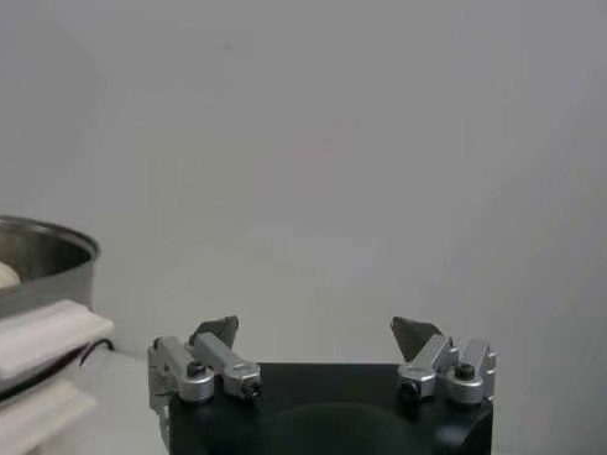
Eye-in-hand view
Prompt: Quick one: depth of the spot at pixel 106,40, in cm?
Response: I'd estimate 57.2 cm.

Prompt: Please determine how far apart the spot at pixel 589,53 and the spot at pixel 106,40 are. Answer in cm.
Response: approx 60.9 cm

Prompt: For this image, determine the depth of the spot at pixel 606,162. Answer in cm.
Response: 44.1 cm or so.

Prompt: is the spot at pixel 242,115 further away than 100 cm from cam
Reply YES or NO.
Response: NO

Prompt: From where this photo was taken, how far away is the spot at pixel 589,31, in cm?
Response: The camera is 43.5 cm from the spot at pixel 589,31.

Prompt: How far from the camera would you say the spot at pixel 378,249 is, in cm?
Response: I'd estimate 51.1 cm.

